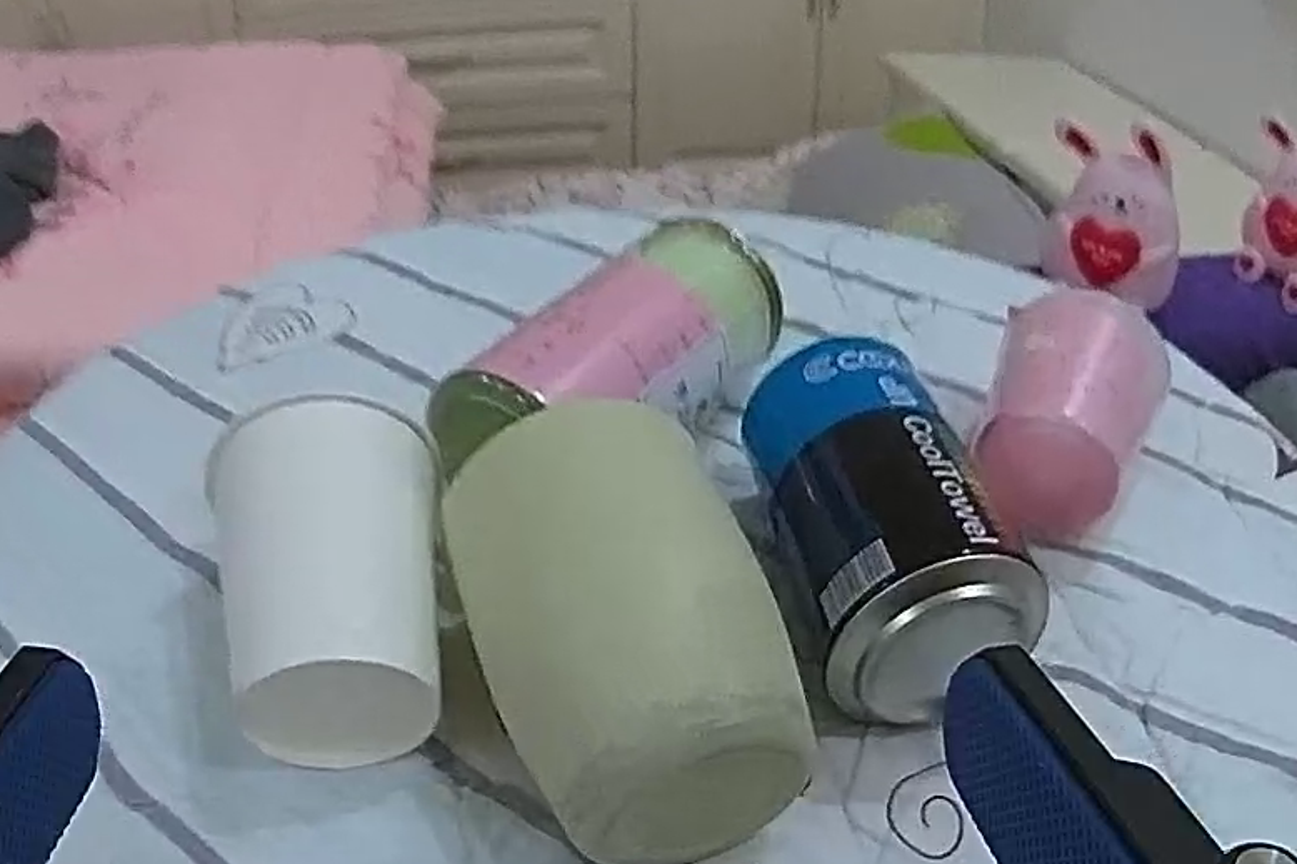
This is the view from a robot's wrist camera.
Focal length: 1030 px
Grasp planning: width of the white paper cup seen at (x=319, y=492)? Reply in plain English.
The white paper cup seen at (x=319, y=492) is approximately 0.06 metres in width.
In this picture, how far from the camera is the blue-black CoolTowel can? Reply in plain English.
In camera coordinates, the blue-black CoolTowel can has a depth of 0.24 metres.
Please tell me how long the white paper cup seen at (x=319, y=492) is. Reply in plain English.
The real-world length of the white paper cup seen at (x=319, y=492) comes to approximately 0.10 metres.
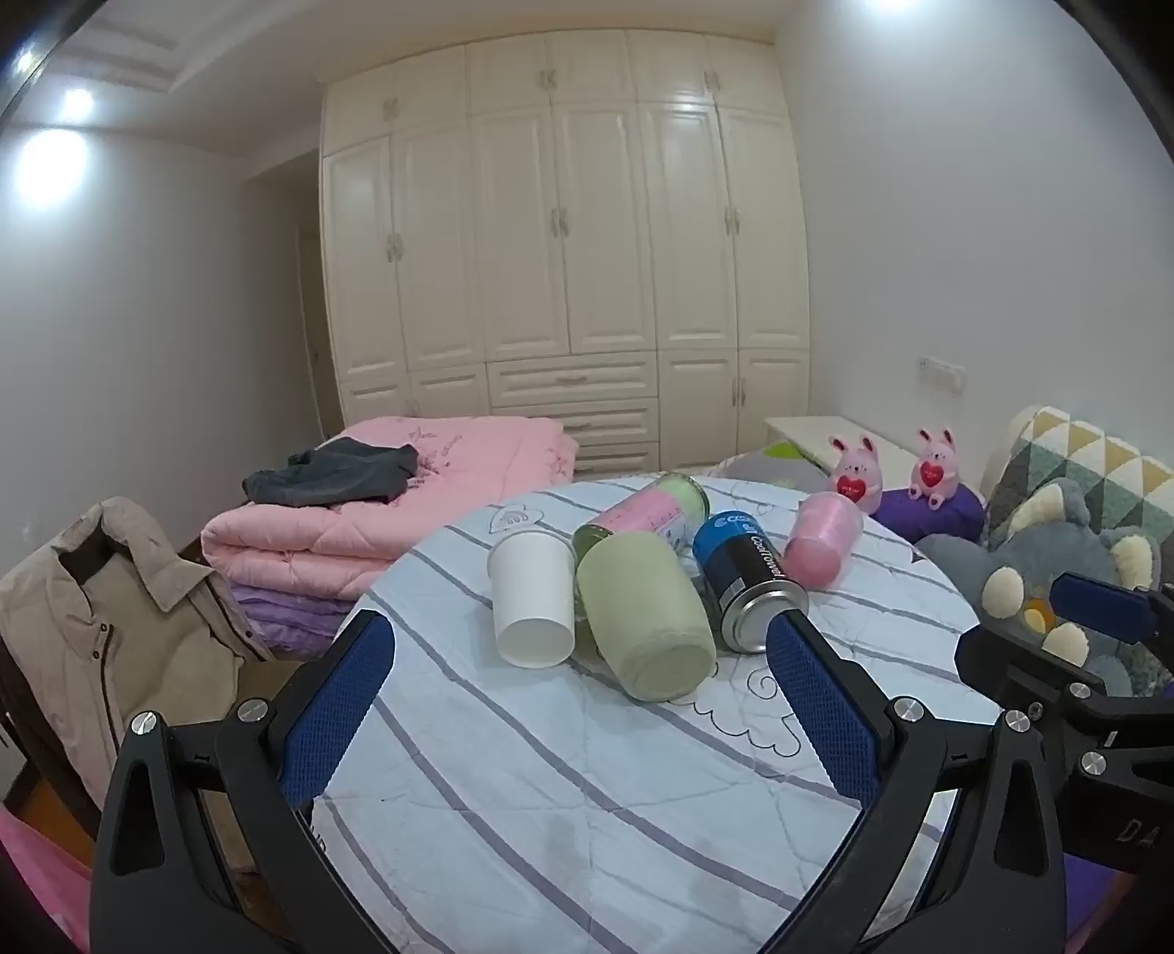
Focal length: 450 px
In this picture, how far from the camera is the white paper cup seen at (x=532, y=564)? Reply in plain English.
In camera coordinates, the white paper cup seen at (x=532, y=564) has a depth of 0.32 metres.
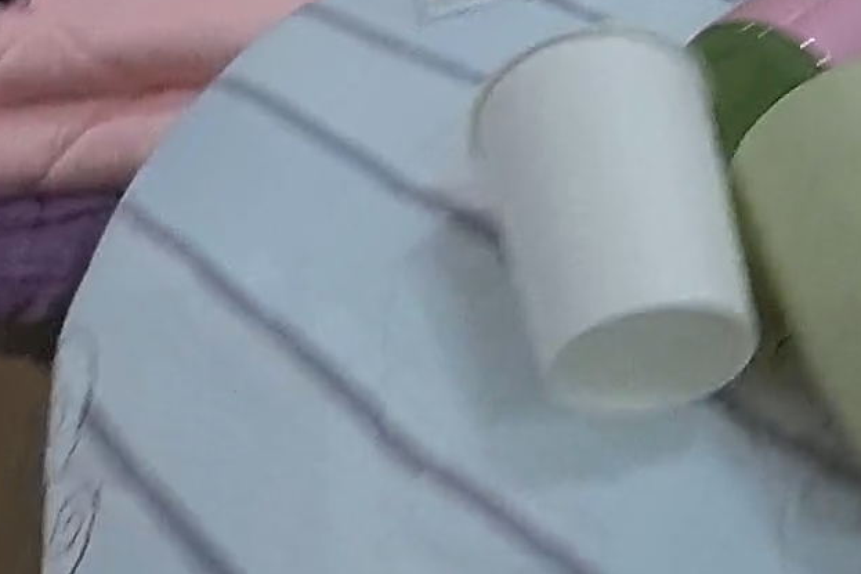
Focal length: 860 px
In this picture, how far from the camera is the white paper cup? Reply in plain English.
In camera coordinates, the white paper cup has a depth of 0.21 metres.
